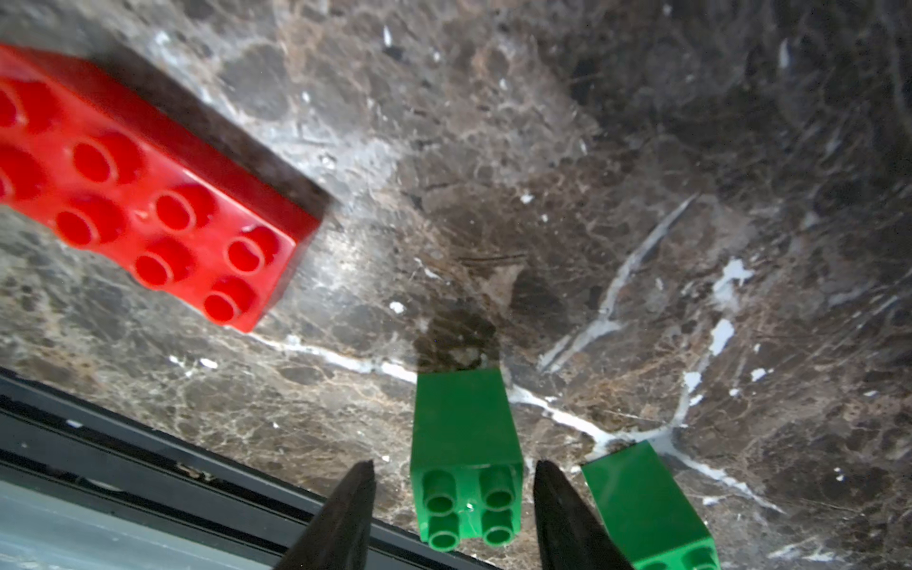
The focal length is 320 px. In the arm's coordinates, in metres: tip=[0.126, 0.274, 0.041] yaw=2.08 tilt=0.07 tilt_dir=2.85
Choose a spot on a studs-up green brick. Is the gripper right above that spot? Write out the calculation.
Studs-up green brick: at (467, 456)
Going straight down, the gripper lands at: (453, 476)
Gap right in the image ≈ 0.004 m
Gap up in the image ≈ 0.011 m
Image right, in the arm's axes = (cos(yaw), sin(yaw)) = (cos(2.08), sin(2.08)) = (-0.487, 0.873)
Image up, in the arm's axes = (-sin(yaw), cos(yaw)) = (-0.873, -0.487)
Move = gap right × image right + gap up × image up = 0.004 × (-0.487, 0.873) + 0.011 × (-0.873, -0.487) = (-0.012, -0.002) m
Goal = tip + move = (0.126, 0.274) + (-0.012, -0.002) = (0.114, 0.272) m
Distance to move = √((-0.012)² + (-0.002)²) = 0.012 m
Lined up (within 0.02 m)? 0.012 < 0.02, so yes
